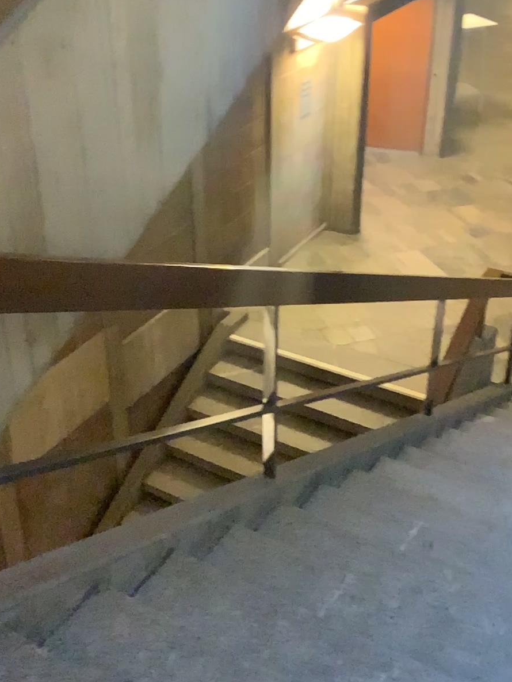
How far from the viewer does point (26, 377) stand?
220cm

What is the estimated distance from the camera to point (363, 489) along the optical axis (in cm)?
375

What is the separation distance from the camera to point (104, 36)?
2.11 m

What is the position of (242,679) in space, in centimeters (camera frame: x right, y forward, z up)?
(-3, 213, -77)

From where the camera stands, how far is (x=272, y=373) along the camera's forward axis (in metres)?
3.61

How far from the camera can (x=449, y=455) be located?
449 cm

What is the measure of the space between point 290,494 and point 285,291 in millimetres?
923

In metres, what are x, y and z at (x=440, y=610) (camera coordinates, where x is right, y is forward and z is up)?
(0.54, 2.77, -0.78)

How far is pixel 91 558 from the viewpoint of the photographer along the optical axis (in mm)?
2317

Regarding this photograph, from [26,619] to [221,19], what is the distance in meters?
1.66

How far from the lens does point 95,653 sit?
210cm

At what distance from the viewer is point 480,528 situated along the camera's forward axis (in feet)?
11.6

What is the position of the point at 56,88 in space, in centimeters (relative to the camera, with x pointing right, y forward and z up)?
(-45, 203, 57)

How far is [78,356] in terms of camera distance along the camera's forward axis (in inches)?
91.2

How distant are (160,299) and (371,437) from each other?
232cm
